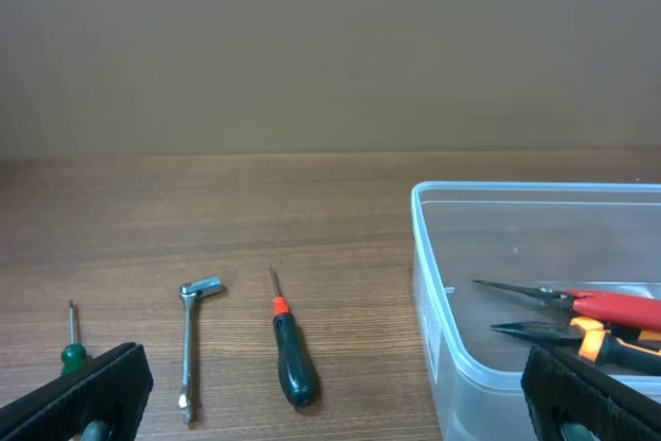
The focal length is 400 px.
Q1. Which direction in the camera image, right or left, would you advise sending the gripper so it ends up farther from the red-handled cutter?
A1. left

Q2. If you stood in front of the camera, facing it, which way, left or right, would you turn your head to look straight at the red-handled cutter?
A2. left

